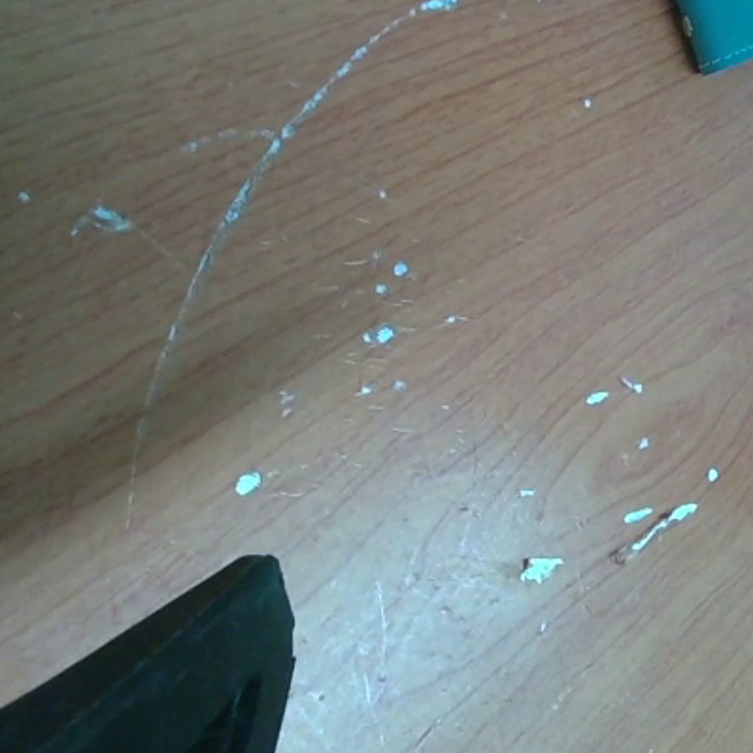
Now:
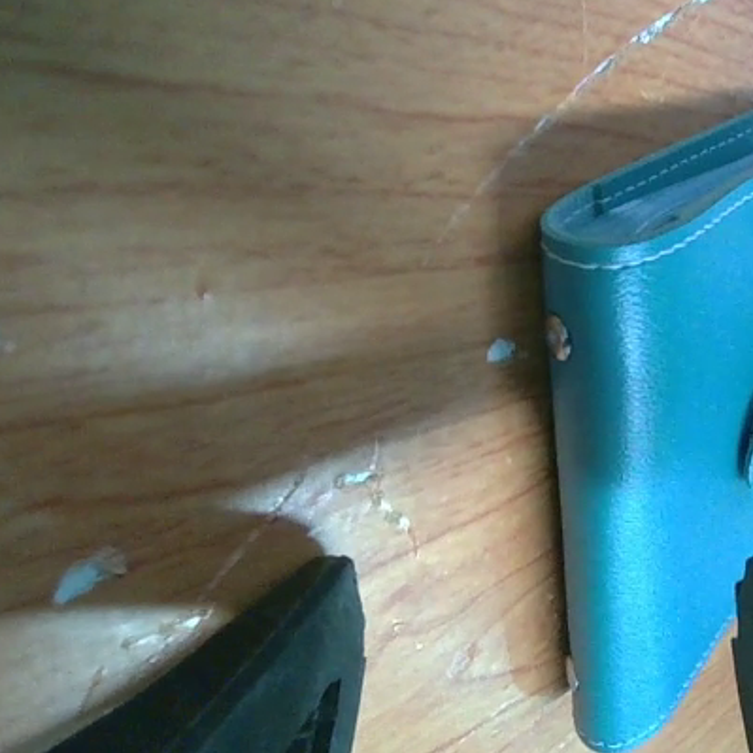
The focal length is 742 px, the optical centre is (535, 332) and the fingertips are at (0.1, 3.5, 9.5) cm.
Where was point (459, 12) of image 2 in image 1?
[46, 322]
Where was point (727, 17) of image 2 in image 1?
[313, 141]
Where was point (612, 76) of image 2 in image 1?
[218, 260]
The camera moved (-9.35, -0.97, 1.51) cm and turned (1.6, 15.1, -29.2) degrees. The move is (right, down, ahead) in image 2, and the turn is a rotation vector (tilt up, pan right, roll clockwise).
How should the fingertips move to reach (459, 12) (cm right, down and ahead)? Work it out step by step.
Same point in image 1: (46, 322)
Lens distortion: small
With the camera's turn undone = (46, 322) rotated by (-1.6, -15.1, 29.2) degrees = (-203, -9)
Parallax in x = -203 − 459 = -662 px
Pixels from centre = -203 − 535 = -738 px
Depth = (focal length × move right − pixels from centre × move ahead) / parallax = (742 × (-9.35) − (-738) × 1.51) / (-662) = (-6937.7 − (-1114.38)) / (-662) = -5823.32 / (-662) = 8.8 cm
Right of the camera = (x − centre x) × depth / focal length = (459 − 535) × 8.8 / 742 = -0.9 cm
Down from the camera = (y − centre y) × depth / focal length = (12 − 332) × 8.8 / 742 = -3.8 cm
Offset = (right, down, depth) − fingertips = (-0.9, -3.8, 8.8) − (0.1, 3.5, 9.5) = (-1.0, -7.3, -0.7) cm
Between the fingers? no
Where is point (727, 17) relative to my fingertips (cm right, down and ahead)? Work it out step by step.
Same point in image 1: (313, 141)
Lens distortion: small
With the camera's turn undone = (313, 141) rotated by (-1.6, -15.1, 29.2) degrees = (224, 1)
Parallax in x = 224 − 727 = -503 px
Pixels from centre = 224 − 535 = -311 px
Depth = (focal length × move right − pixels from centre × move ahead) / parallax = (742 × (-9.35) − (-311) × 1.51) / (-503) = (-6937.7 − (-469.61)) / (-503) = -6468.09 / (-503) = 12.9 cm
Right of the camera = (x − centre x) × depth / focal length = (727 − 535) × 12.9 / 742 = 3.3 cm
Down from the camera = (y − centre y) × depth / focal length = (17 − 332) × 12.9 / 742 = -5.5 cm
Offset = (right, down, depth) − fingertips = (3.3, -5.5, 12.9) − (0.1, 3.5, 9.5) = (3.2, -9.0, 3.4) cm
Between the fingers? no
